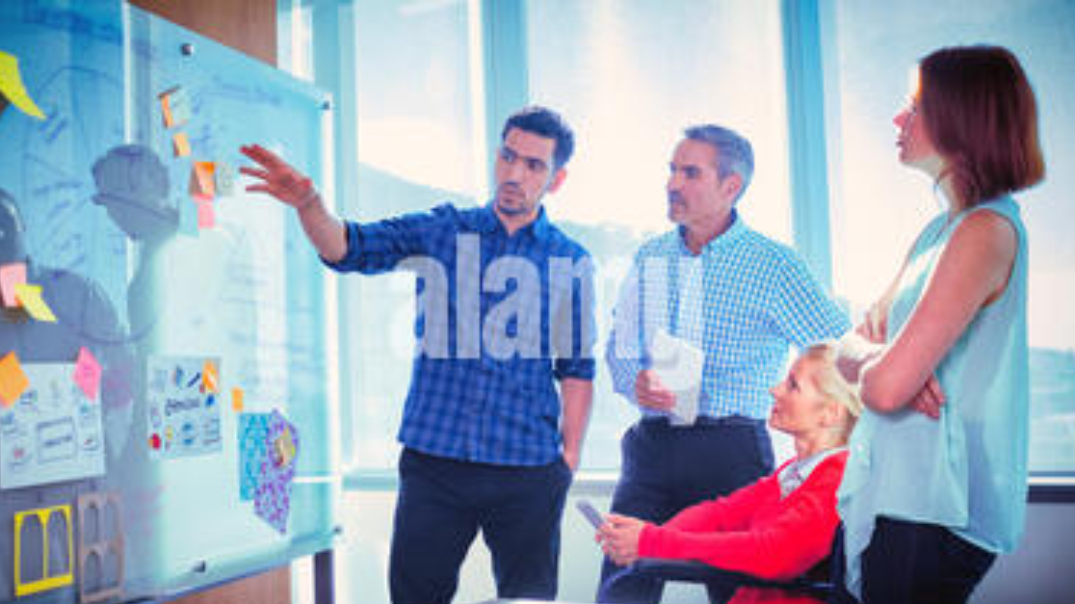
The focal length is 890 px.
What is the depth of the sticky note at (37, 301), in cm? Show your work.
Edges: (17, 285), (57, 321)
Real size: about 8.6 cm
Size in pixels = sqrt((57 - 17)^2 + (321 - 285)^2) = 54 px
Depth = focal length * real size / size in pixels = 890 * 8.6 / 54 = 141.7 cm
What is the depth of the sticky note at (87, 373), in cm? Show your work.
Edges: (89, 349), (85, 396)
Real size: about 8.2 cm
Size in pixels = sqrt((89 - 85)^2 + (396 - 349)^2) = 47 px
Depth = focal length * real size / size in pixels = 890 * 8.2 / 47 = 155.3 cm
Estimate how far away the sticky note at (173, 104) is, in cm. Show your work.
Edges: (168, 89), (176, 126)
Real size: about 7.6 cm
Size in pixels = sqrt((176 - 168)^2 + (126 - 89)^2) = 38 px
Depth = focal length * real size / size in pixels = 890 * 7.6 / 38 = 178.0 cm
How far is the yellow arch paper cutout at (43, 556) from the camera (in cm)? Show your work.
Edges: (43, 507), (43, 592)
Real size: about 13.9 cm
Size in pixels = 592 - 507 = 85 px
Depth = focal length * real size / size in pixels = 890 * 13.9 / 85 = 145.5 cm
